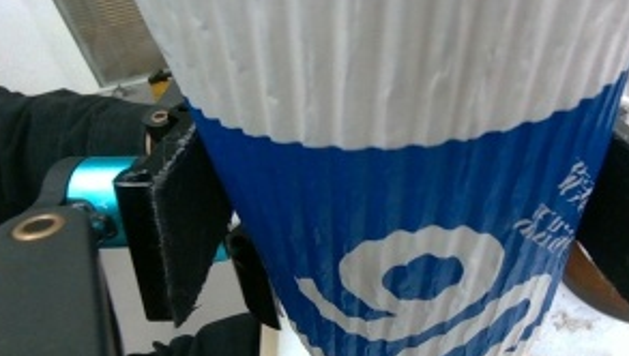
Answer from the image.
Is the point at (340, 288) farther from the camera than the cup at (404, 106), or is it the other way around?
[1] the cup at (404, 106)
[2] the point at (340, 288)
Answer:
[2]
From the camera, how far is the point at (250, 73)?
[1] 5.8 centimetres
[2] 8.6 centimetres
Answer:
[1]
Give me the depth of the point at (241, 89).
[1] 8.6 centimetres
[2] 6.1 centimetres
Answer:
[2]
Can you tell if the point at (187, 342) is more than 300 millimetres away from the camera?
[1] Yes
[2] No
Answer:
[1]
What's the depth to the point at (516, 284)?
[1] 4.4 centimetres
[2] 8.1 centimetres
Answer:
[2]
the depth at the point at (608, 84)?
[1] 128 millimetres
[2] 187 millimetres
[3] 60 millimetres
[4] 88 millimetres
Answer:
[3]
